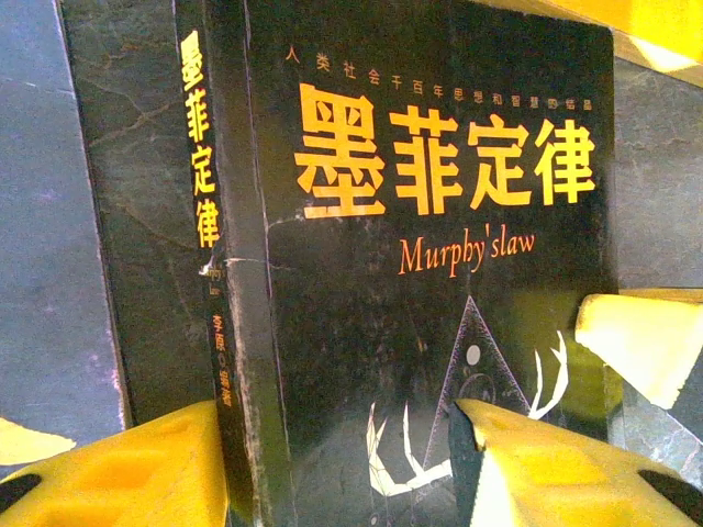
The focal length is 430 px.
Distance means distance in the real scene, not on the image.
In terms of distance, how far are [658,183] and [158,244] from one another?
0.674ft

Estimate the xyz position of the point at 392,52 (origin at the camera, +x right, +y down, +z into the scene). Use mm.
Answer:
(11, -50, 102)

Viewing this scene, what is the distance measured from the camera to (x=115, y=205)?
0.102 m

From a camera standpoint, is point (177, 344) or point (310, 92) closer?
point (310, 92)

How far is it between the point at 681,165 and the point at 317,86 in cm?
19.3

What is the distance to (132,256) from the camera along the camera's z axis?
0.104 m

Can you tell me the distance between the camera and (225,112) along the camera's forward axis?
0.249ft

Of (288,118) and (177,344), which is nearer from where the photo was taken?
(288,118)

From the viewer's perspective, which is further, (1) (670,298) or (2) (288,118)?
(1) (670,298)

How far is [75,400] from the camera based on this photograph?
0.099 metres

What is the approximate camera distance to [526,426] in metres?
0.076

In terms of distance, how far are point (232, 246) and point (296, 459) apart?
4.4cm

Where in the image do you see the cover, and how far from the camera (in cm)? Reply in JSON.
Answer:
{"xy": [439, 220], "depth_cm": 11.3}

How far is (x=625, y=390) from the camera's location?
7.29 inches

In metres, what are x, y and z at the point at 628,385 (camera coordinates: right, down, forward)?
(0.123, 0.053, 0.186)

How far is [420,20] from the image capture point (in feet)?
0.351

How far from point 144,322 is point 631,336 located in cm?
14.7

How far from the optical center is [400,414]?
10.5cm
